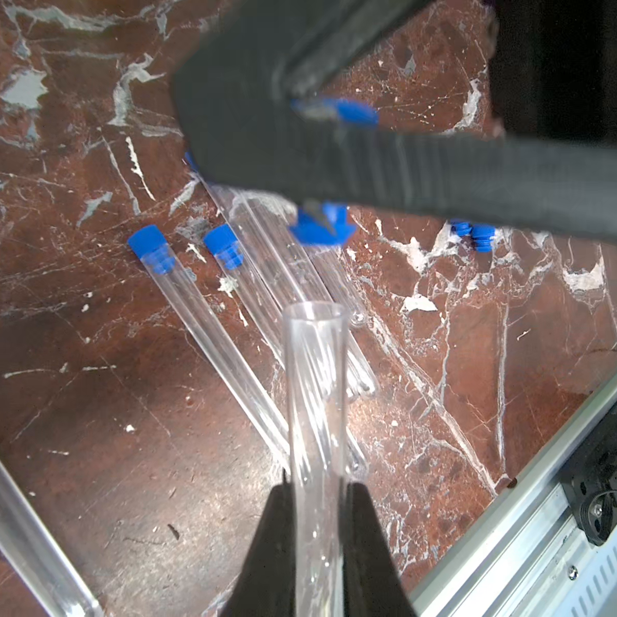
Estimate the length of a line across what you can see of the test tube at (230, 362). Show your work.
True size ~ 13.3 cm
Endpoints: (139, 230), (288, 446)
Apparent size = sqrt((288 - 139)**2 + (446 - 230)**2) = 262 px
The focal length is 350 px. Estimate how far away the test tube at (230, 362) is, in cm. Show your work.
Distance = focal length * true size / apparent size = 350 * 13.3 / 262 = 17.8 cm
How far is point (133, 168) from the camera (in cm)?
17.8
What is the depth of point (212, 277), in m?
0.190
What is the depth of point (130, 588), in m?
0.166
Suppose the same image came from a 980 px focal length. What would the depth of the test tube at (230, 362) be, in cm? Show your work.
Distance = focal length * true size / apparent size = 980 * 13.3 / 262 = 49.7 cm
